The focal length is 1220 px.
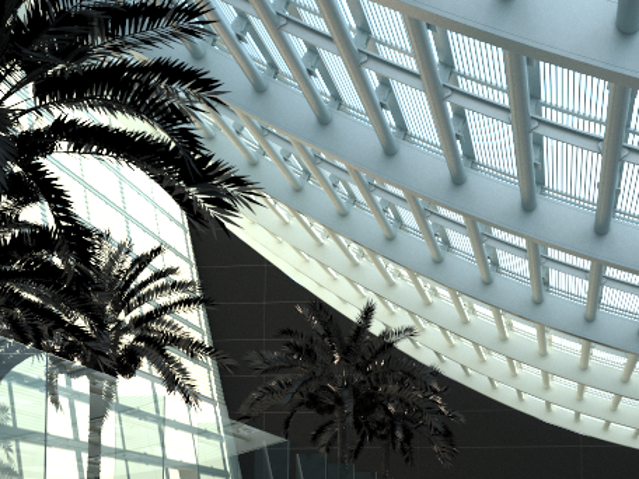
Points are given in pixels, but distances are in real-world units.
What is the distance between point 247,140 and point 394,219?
318 cm

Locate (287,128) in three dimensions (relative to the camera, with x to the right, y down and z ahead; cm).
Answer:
(-39, -139, 1634)

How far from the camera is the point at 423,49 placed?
11665mm

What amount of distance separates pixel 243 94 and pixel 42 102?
17.3 feet

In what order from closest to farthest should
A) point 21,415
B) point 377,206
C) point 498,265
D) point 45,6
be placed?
point 21,415
point 45,6
point 377,206
point 498,265

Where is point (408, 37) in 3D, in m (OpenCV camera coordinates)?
(0.82, -1.80, 11.57)

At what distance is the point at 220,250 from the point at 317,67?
27422mm

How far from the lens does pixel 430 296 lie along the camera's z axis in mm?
27857

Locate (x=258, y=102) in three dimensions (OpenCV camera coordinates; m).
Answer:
(-0.77, -1.71, 16.50)

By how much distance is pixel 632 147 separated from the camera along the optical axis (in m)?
12.4

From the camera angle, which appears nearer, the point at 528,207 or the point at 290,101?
the point at 528,207

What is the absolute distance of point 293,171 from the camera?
72.0ft

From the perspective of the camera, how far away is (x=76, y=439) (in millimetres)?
10172

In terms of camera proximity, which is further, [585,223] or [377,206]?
[377,206]

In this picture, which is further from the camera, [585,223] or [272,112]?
[272,112]

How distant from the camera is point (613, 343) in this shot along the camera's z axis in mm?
20840

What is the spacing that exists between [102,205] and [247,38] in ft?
62.3

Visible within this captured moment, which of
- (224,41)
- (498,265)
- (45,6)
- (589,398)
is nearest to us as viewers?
(45,6)

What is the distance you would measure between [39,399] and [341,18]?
4.83 metres

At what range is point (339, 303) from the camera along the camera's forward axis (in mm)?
40815

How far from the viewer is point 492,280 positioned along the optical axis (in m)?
21.5

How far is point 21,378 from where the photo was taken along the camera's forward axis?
9260mm

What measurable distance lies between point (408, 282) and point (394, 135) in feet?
43.3
